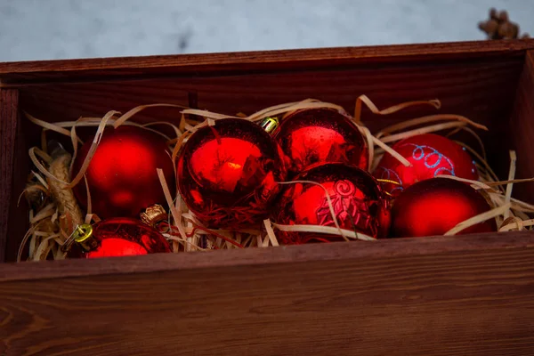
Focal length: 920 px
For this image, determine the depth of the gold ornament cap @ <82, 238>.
approx. 51.6 cm
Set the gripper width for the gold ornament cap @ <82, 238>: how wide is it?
approx. 1.5 cm
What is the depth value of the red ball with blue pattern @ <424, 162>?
approx. 57.9 cm
